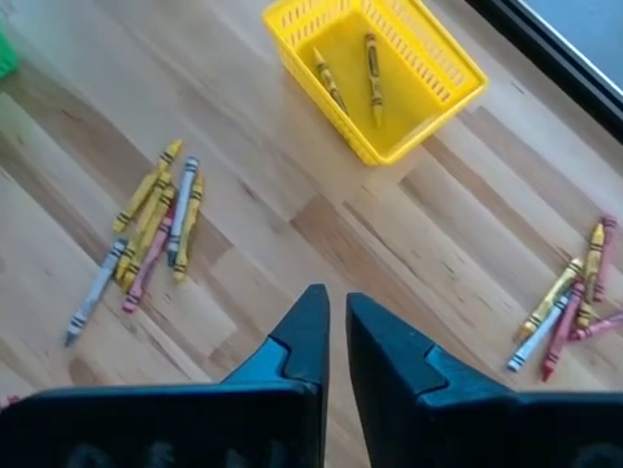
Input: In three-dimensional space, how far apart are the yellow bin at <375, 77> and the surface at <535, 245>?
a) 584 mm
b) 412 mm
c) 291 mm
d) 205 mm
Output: d
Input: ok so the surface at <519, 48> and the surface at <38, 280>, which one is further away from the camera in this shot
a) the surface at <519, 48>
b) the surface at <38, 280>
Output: a
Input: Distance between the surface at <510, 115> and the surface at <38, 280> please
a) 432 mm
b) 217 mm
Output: a
